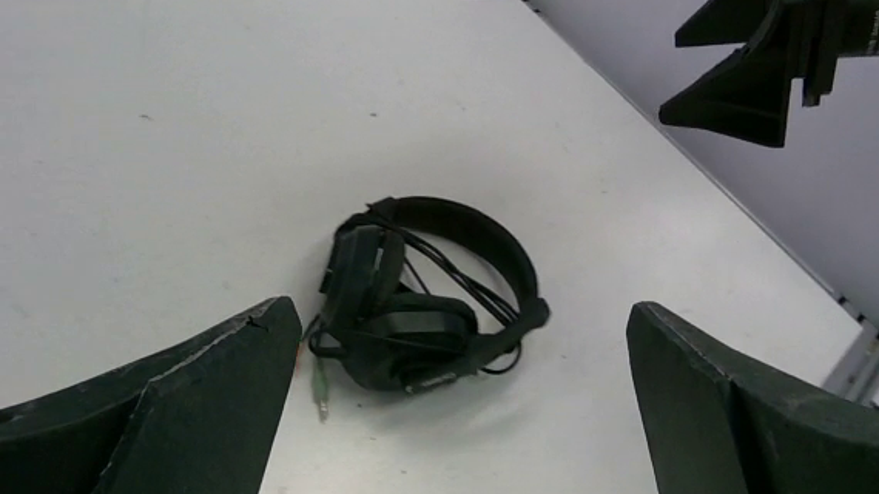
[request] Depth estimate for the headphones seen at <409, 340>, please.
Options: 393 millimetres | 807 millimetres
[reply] 393 millimetres
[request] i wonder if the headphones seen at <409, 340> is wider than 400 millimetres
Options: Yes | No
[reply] No
